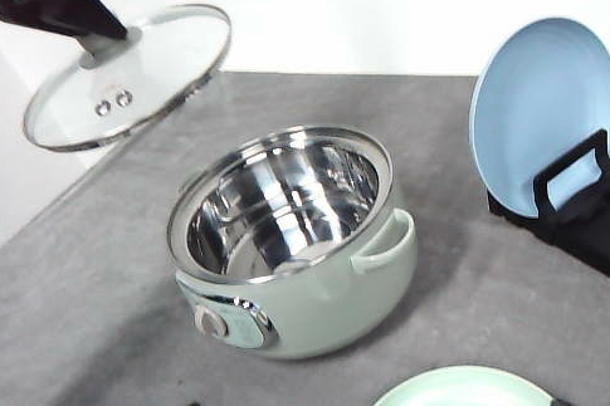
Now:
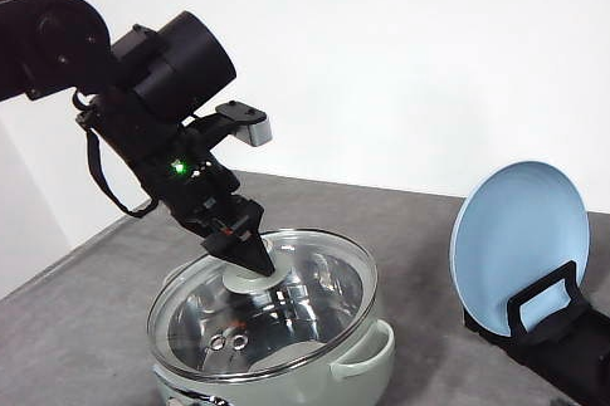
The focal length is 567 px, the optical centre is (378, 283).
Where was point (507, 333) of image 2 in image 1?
[534, 214]
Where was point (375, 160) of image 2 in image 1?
[384, 43]
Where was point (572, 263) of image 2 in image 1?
[603, 131]
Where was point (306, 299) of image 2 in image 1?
[322, 198]
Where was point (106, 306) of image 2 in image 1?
[126, 223]
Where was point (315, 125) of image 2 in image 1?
[315, 10]
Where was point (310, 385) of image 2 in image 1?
[332, 280]
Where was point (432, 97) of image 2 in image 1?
out of view
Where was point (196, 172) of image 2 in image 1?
moved
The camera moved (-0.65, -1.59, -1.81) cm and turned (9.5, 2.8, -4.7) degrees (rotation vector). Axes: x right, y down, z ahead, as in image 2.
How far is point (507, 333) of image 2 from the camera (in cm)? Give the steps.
Same point in image 1: (534, 214)
Lens distortion: small
Corrected for the turn = (534, 214) rotated by (-9.5, -2.8, 4.7) degrees = (505, 320)
Disparity in y = 320 - 333 = -13 px
Pixels from centre = 320 - 283 = 37 px
Depth = (focal length * move down - pixels from centre * move ahead) / disparity = (567 * (-1.59) - 37 * (-1.81)) / (-13) = (-901.53 - (-66.97)) / (-13) = -834.56 / (-13) = 64.2 cm
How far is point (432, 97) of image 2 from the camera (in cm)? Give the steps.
Same point in image 1: out of view, so can't triangulate
Depth by eye ~ 89.2 cm
